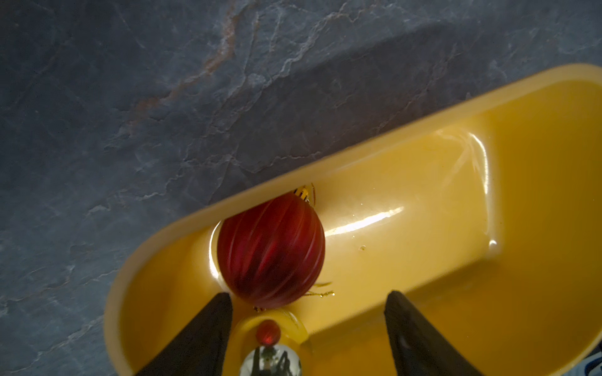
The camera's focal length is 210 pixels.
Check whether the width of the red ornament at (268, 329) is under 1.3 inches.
Yes
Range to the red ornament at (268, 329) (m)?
0.128 meters
